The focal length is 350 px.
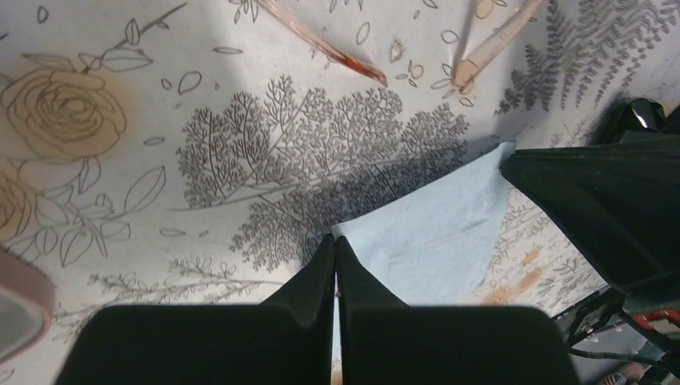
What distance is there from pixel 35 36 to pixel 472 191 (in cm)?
18.5

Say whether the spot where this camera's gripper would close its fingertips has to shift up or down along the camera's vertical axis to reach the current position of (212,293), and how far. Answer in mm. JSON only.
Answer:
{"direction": "down", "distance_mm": 25}

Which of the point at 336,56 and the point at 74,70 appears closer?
the point at 74,70

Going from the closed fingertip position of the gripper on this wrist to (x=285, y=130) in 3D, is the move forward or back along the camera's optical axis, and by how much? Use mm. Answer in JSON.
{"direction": "back", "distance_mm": 23}

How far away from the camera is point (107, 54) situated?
0.301 feet

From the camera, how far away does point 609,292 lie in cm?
42.4

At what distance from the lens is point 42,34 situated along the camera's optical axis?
0.277 ft

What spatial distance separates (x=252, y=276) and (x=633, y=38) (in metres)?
0.23

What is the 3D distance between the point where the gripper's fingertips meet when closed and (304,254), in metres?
0.02

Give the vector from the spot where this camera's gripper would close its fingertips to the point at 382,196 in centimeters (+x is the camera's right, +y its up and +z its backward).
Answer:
(2.2, 1.8, -1.7)

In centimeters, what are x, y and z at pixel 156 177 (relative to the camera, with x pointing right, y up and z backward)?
(-6.2, 0.6, -11.5)

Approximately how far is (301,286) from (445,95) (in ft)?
0.35

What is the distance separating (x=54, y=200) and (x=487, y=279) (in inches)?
10.33

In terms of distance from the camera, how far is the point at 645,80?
0.21m

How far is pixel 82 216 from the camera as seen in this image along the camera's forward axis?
0.11 m

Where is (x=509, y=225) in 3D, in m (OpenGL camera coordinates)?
(0.115, -0.020, -0.234)

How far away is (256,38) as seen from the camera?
105mm

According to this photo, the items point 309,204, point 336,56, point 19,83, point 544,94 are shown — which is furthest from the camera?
point 544,94

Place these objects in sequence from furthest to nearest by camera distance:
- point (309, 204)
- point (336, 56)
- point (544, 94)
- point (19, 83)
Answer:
1. point (544, 94)
2. point (309, 204)
3. point (336, 56)
4. point (19, 83)

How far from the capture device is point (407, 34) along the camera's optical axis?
126mm

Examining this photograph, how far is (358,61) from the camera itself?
0.12 m

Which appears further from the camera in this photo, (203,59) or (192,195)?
(192,195)

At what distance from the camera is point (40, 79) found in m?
0.09

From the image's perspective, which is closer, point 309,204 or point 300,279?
point 300,279

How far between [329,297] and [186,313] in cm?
5.1

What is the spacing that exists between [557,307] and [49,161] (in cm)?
45.0

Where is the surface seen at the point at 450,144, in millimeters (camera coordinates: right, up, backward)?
(53, 25, -167)
